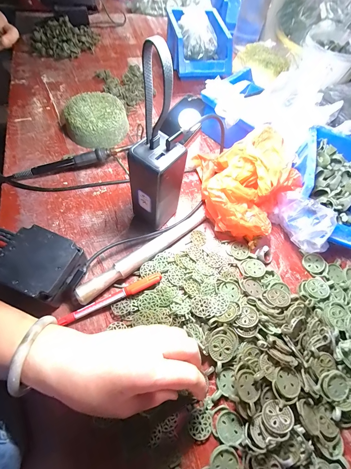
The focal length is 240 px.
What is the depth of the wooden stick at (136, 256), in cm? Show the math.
Opposite edges: (76, 299), (204, 213)
Real size ≈ 21.7 cm
Size in pixels = √((204 - 76)² + (299 - 213)²) = 154 px
Distance = focal length · real size / size in pixels = 240 · 21.7 / 154 = 33.8 cm
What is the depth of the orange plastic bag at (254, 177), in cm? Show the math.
Opposite edges: (231, 146), (269, 233)
Real size ≈ 14.3 cm
Size in pixels = √((269 - 231)² + (233 - 146)²) = 95 px
Distance = focal length · real size / size in pixels = 240 · 14.3 / 95 = 36.1 cm
